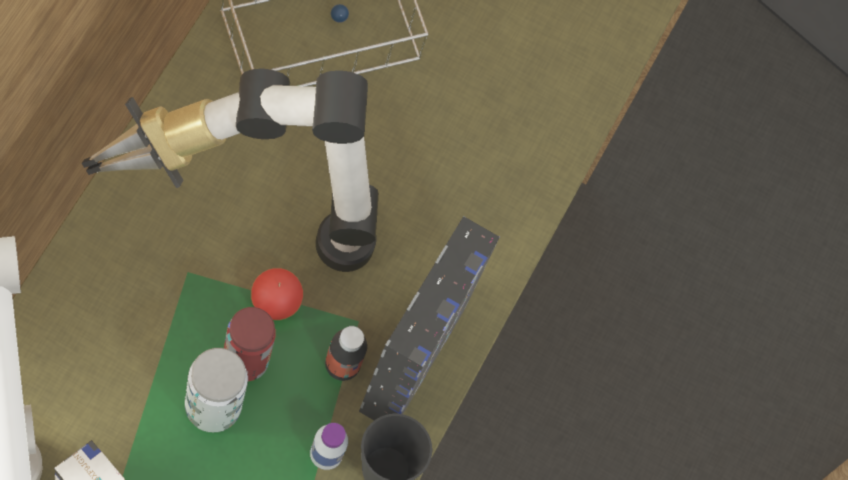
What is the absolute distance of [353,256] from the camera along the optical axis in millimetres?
2839

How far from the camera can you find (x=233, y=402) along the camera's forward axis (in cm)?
265.0

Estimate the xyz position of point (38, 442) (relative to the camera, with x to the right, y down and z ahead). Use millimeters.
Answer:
(-496, 260, 2720)

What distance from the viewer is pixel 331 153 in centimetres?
255.5

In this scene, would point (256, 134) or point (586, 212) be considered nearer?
point (256, 134)

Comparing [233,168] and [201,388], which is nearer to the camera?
[201,388]

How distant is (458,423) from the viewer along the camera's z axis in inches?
149.89

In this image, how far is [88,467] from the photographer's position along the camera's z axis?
2621mm

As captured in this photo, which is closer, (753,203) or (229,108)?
(229,108)

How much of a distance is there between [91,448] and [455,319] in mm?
490

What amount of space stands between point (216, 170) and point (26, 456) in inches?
30.65

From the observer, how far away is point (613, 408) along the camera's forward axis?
3861mm

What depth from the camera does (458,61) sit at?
118.42 inches

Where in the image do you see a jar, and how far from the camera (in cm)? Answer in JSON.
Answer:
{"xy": [251, 339], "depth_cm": 267.0}

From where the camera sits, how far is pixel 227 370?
264.2 centimetres

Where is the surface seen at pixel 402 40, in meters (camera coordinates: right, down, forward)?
(-0.030, -0.275, 2.918)

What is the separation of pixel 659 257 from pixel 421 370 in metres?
1.502

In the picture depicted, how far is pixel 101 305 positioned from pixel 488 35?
684 mm
